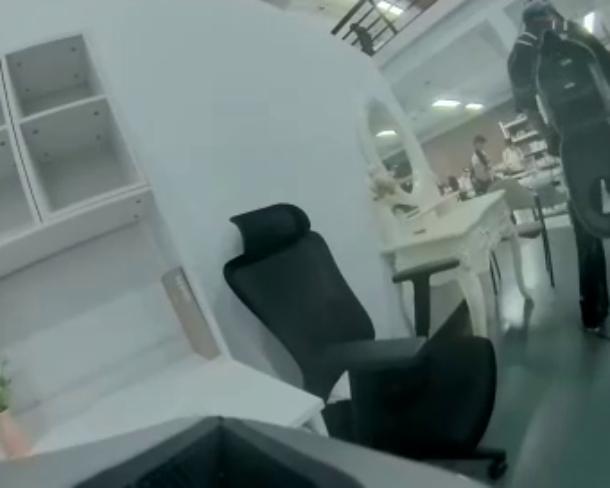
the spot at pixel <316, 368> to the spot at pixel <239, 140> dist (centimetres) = 87.6
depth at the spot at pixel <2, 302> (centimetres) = 46.4
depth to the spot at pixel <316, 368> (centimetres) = 78.5
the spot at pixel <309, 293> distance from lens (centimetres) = 92.6
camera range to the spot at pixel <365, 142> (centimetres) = 149.7
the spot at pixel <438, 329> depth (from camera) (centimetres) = 163.6
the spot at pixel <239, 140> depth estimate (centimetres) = 103.5
